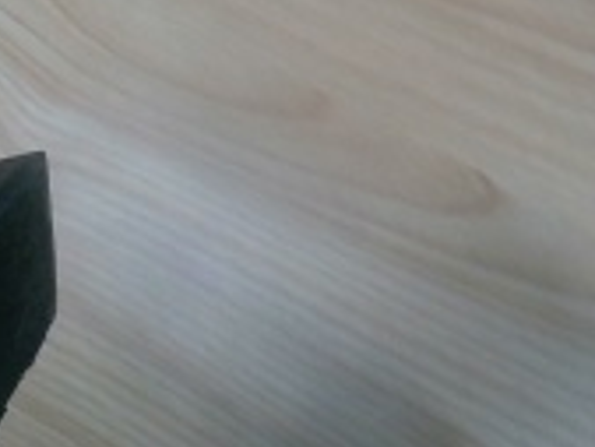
Question: how far away is the surface at column 283, row 216 from the camera in this shot
Answer: Maybe 15.6 centimeters.

Question: What distance separates the surface at column 223, row 395 from the camera?
Answer: Roughly 13.8 centimeters.

Question: Need the farther of the surface at column 248, row 315 and the surface at column 589, row 47 from the camera.
Answer: The farther one is the surface at column 589, row 47.

